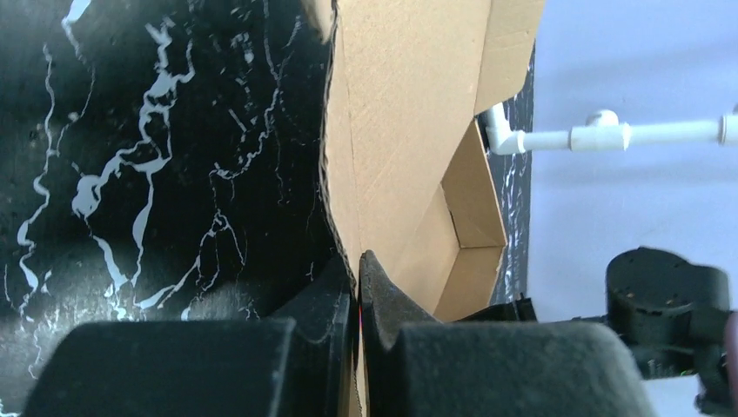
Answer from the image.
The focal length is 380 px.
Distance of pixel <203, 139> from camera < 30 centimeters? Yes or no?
yes

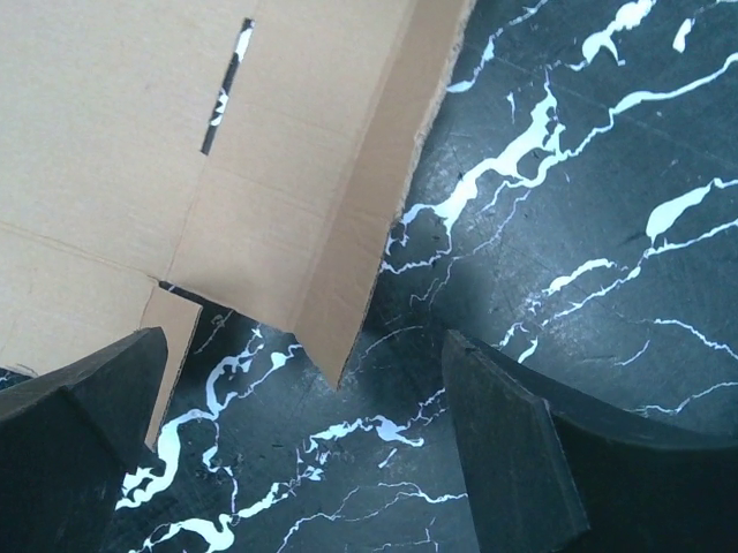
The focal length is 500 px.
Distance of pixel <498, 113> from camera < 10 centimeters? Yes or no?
no

